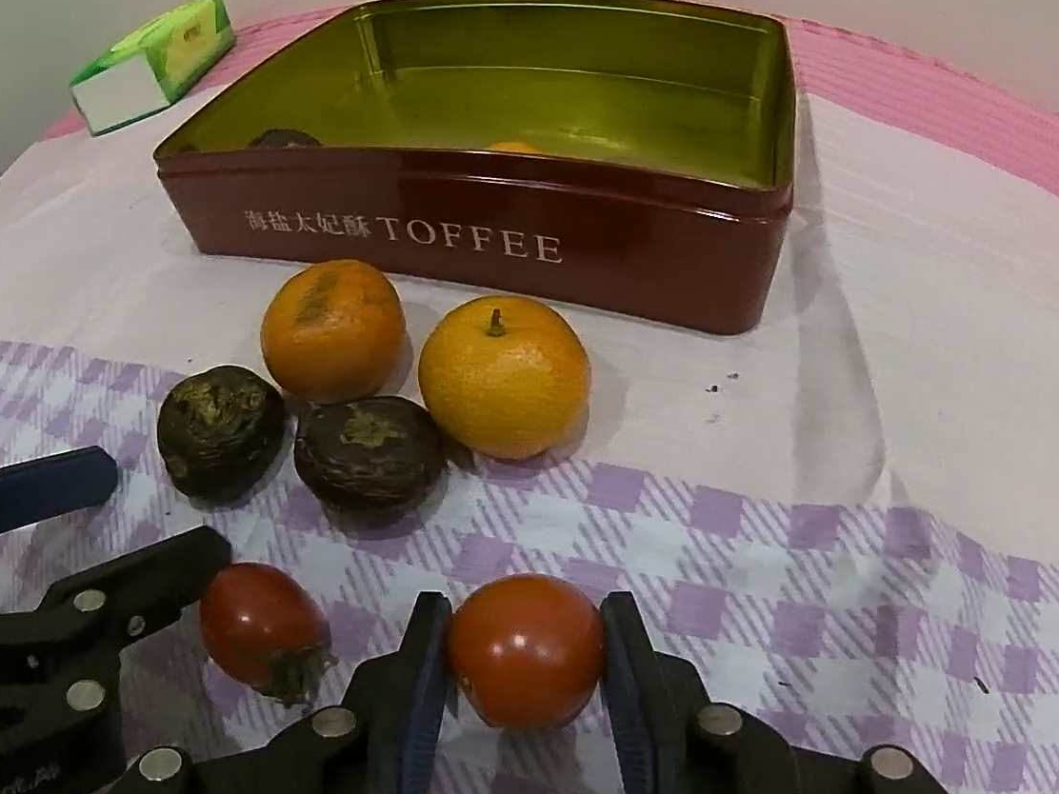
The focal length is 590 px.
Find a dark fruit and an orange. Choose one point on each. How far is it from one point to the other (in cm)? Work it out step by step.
Dark fruit: pixel (222, 417), depth ≈ 14.2 cm
Orange: pixel (503, 369), depth ≈ 13.1 cm
Difference across the image ≈ 7.6 cm
Depth difference = 14.2 − 13.1 = 1.1 cm
Distance = √(difference across the image² + depth difference²) = √(7.6² + 1.1²) = 7.7 cm
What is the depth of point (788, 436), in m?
0.15
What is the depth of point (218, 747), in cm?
12.0
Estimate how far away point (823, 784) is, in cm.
6.6
